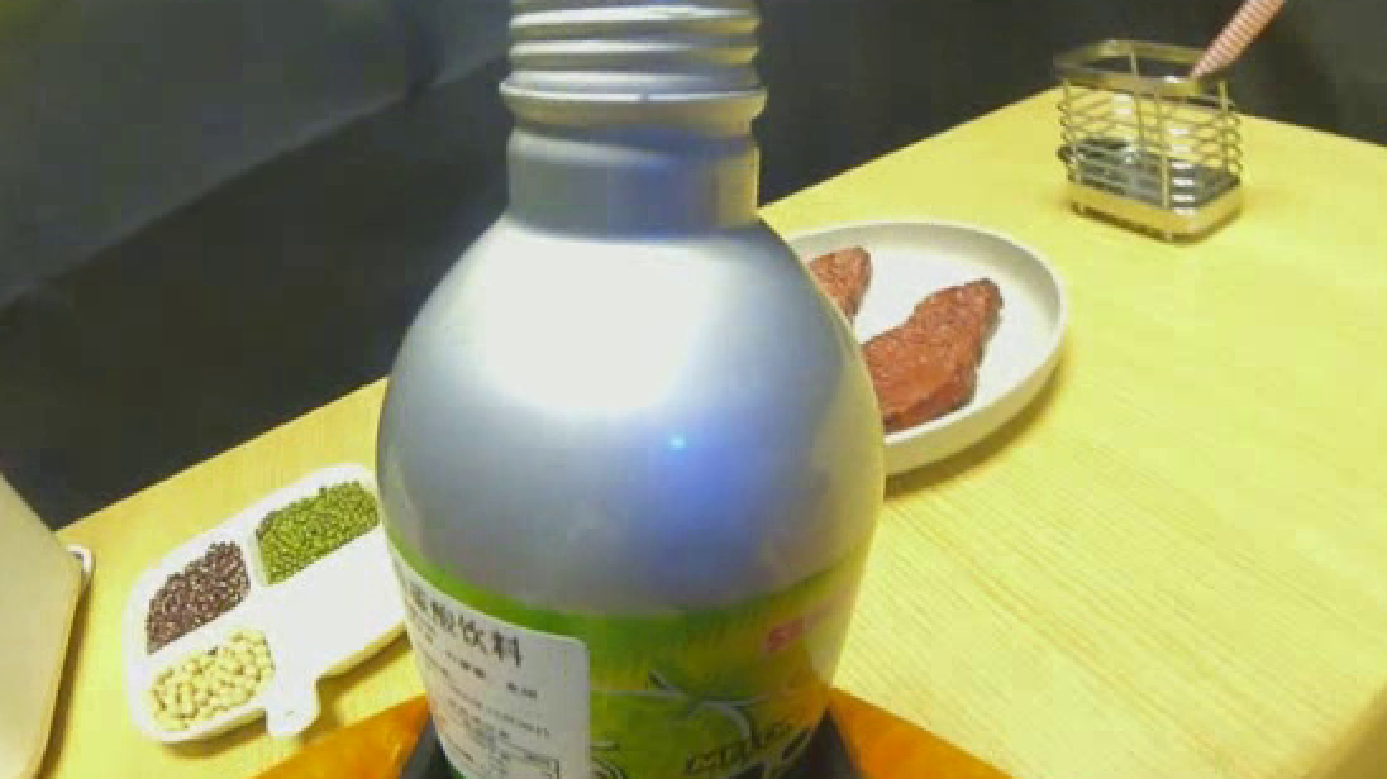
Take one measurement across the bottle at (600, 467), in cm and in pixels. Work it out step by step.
Actual span ≈ 5.6 cm
Opposite edges: (378, 430), (875, 513)
Span in pixels = √((875 - 378)² + (513 - 430)²) = 504 px
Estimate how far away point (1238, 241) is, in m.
0.33
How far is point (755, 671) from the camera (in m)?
0.09
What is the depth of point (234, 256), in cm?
49.1
